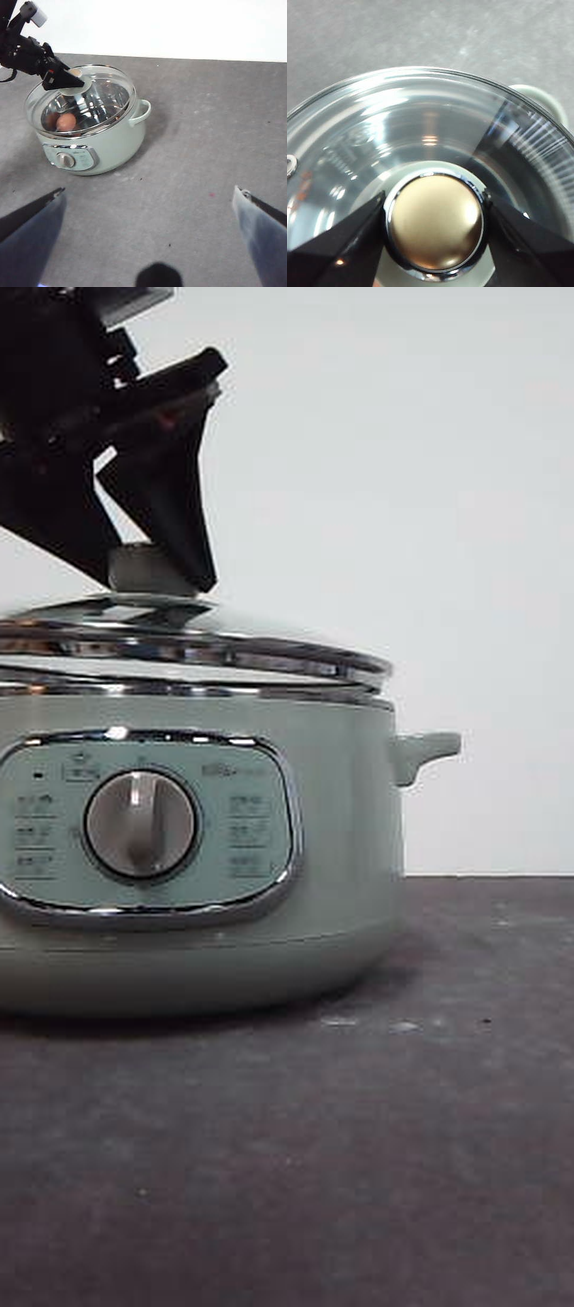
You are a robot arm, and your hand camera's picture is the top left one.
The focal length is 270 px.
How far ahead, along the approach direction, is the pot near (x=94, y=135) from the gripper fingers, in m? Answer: About 0.378 m
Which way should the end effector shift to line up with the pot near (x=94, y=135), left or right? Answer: Left
